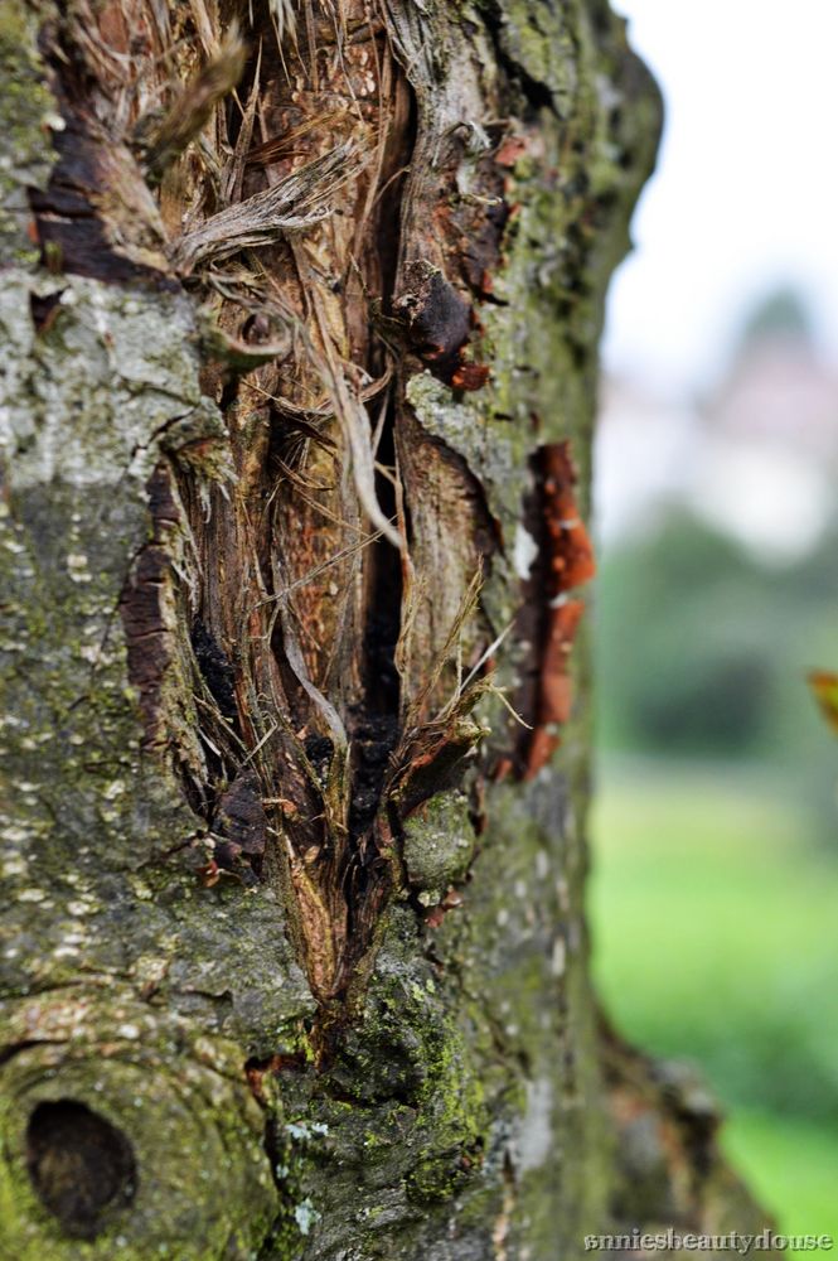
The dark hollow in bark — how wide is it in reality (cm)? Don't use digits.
Three centimetres.

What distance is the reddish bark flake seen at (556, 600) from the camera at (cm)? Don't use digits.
Fifty centimetres.

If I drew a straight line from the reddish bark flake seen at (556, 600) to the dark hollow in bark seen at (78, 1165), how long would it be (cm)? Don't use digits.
Twenty-one centimetres.

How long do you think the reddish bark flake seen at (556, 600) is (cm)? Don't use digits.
Ten centimetres.

